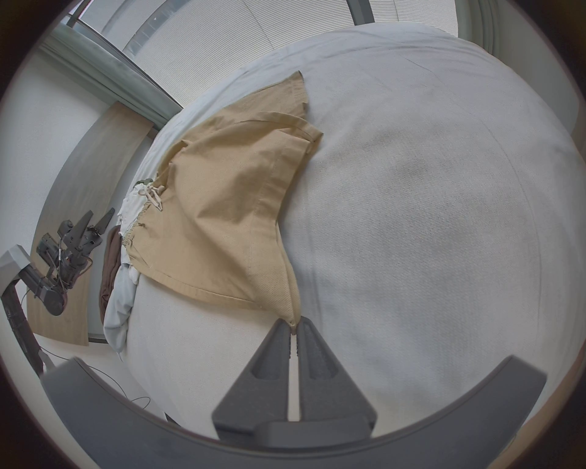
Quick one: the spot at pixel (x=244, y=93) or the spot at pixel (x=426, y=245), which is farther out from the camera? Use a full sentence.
Measured from the camera, the farther of the spot at pixel (x=426, y=245) and the spot at pixel (x=244, y=93) is the spot at pixel (x=244, y=93).
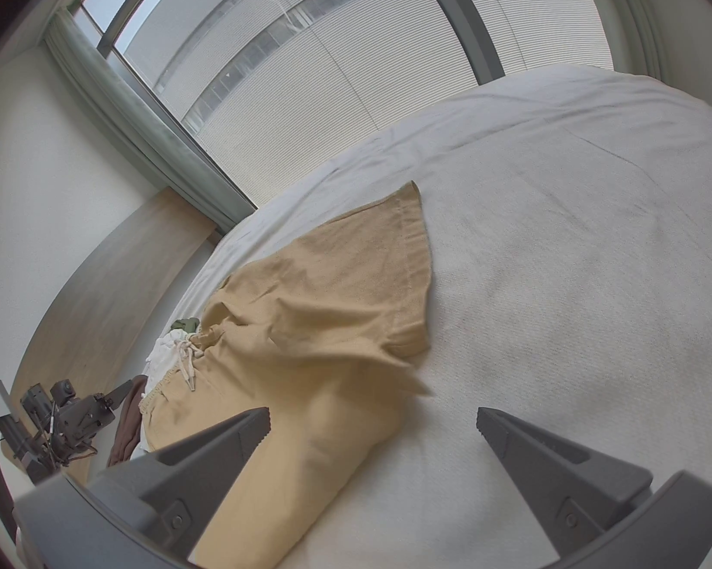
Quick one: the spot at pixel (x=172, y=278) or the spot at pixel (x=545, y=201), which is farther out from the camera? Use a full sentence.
Measured from the camera, the farther of the spot at pixel (x=545, y=201) and the spot at pixel (x=172, y=278) is the spot at pixel (x=172, y=278).
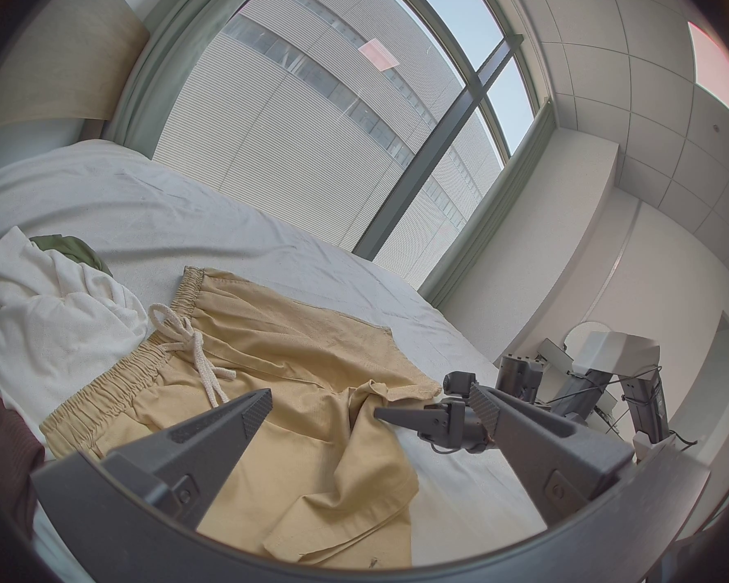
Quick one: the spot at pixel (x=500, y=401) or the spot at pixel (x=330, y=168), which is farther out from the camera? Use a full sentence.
Measured from the camera, the farther of the spot at pixel (x=330, y=168) and the spot at pixel (x=500, y=401) is the spot at pixel (x=330, y=168).
